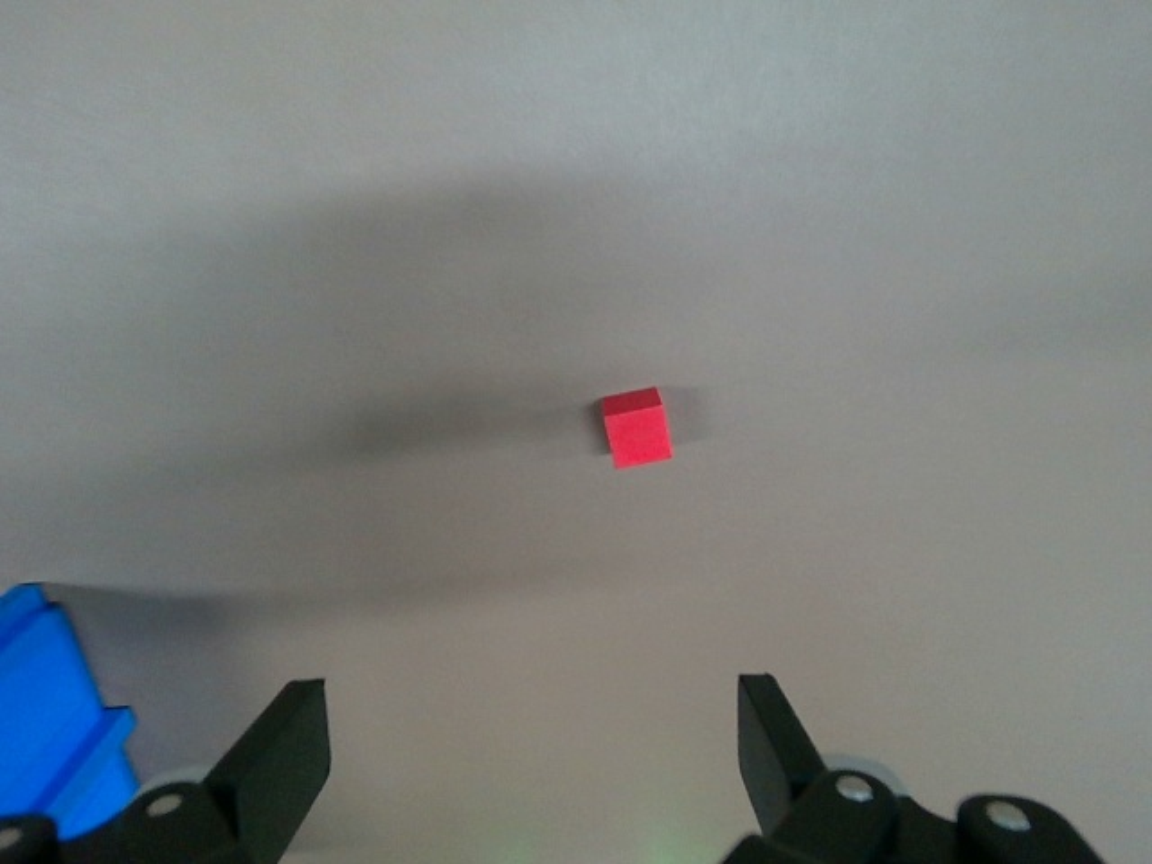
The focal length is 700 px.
the red cube vs the blue bin farther = blue bin
the red cube measured width (centimeters) = 3.5
est. distance the blue bin near x=56, y=710 to the red cube near x=634, y=429 (centimeters) = 44.7
